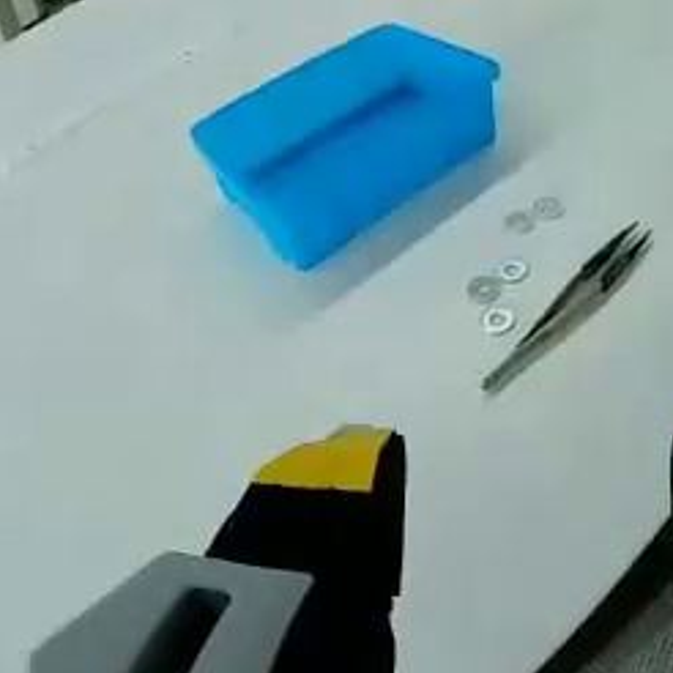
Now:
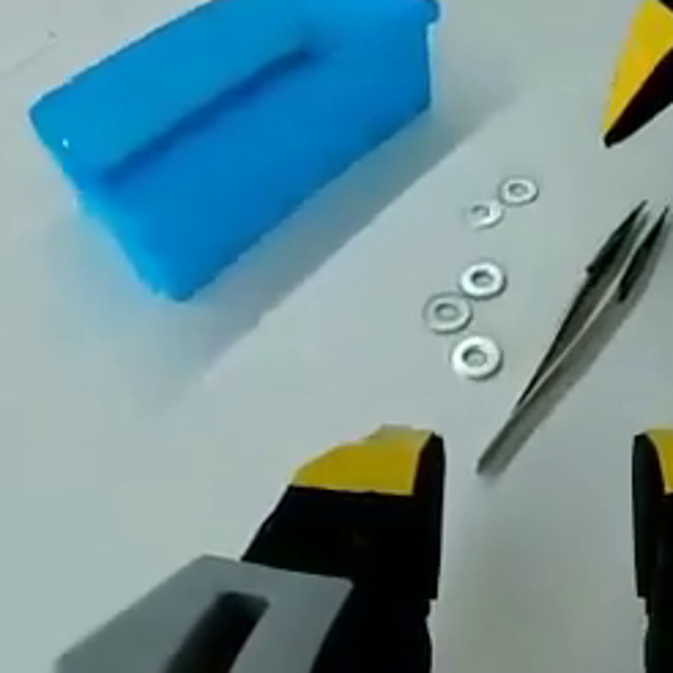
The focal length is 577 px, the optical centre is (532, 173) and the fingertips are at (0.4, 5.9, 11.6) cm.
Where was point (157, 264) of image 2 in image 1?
[289, 243]
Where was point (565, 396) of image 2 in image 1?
[552, 349]
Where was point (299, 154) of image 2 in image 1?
[396, 170]
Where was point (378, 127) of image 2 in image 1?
[455, 154]
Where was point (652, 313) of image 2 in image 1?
[628, 299]
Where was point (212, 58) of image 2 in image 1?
[333, 92]
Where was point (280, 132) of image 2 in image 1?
[383, 157]
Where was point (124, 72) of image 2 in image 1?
[265, 101]
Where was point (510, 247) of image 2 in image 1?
[535, 249]
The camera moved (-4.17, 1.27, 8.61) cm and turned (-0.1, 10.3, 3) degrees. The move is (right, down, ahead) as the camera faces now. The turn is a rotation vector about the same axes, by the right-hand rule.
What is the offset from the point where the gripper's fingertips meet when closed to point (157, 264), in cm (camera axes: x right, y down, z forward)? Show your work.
In image 1: (289, 243)
Lens distortion: too large to triangulate
Depth ≈ 16.2 cm
Right of the camera ≈ -12.6 cm
Down from the camera ≈ 3.0 cm
From the fingertips = (right, down, depth) - fingertips = (-12.6, 3.0, 16.2) - (0.4, 5.9, 11.6) = (-13.0, -2.9, 4.6) cm
Between the fingers? no
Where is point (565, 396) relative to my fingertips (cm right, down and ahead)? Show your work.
In image 1: (552, 349)
Lens distortion: small
Corrected for the turn = (552, 349) rotated by (0.1, -10.3, -3) degrees = (457, 351)
Disparity in x = 457 - 565 = -108 px
Pixels from centre = 457 - 532 = -75 px
Depth = (focal length * move right - pixels from centre * move ahead) / disparity = (577 * (-4.17) - (-75) * 8.61) / (-108) = (-2406.09 - (-645.75)) / (-108) = -1760.34 / (-108) = 16.3 cm
Right of the camera ≈ 1.0 cm
Down from the camera ≈ 6.7 cm
From the fingertips = (right, down, depth) - fingertips = (1.0, 6.7, 16.3) - (0.4, 5.9, 11.6) = (0.6, 0.8, 4.7) cm
Between the fingers? no
